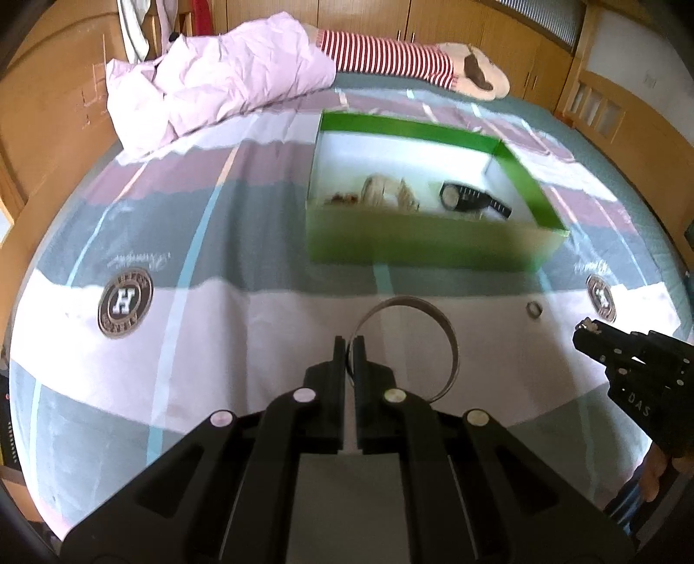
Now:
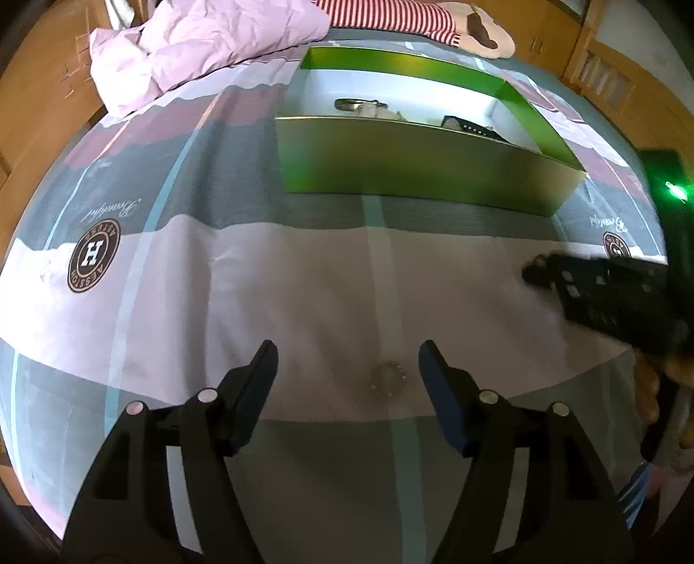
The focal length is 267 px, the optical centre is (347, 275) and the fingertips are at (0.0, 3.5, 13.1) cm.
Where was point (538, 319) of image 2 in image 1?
[522, 364]
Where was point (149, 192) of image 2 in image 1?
[179, 249]
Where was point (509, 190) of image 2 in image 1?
[499, 257]
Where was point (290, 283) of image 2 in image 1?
[317, 343]
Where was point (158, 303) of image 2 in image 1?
[199, 356]
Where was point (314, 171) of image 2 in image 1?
[334, 247]
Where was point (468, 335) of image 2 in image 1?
[463, 381]
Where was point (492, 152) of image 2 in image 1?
[484, 230]
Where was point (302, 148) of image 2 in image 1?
[325, 230]
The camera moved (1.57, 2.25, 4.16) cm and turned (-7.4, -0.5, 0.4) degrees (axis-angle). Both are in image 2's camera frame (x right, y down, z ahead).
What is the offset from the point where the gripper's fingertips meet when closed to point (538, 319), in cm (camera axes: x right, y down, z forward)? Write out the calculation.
In image 1: (522, 364)
Lens distortion: too large to triangulate
Depth by eye: about 17.2 cm
Right of the camera: about 15.2 cm
Down from the camera: about 3.5 cm
Offset = (right, down, depth) - fingertips = (15.2, 3.5, 17.2) - (0.0, 3.5, 13.1) = (15.2, 0.0, 4.1) cm
Between the fingers? no
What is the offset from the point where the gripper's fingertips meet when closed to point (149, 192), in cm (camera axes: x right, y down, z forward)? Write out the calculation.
In image 1: (179, 249)
Lens distortion: too large to triangulate
Depth by eye: about 20.5 cm
Right of the camera: about -19.9 cm
Down from the camera: about -8.4 cm
Offset = (right, down, depth) - fingertips = (-19.9, -8.4, 20.5) - (0.0, 3.5, 13.1) = (-19.9, -11.9, 7.4) cm
Between the fingers? no
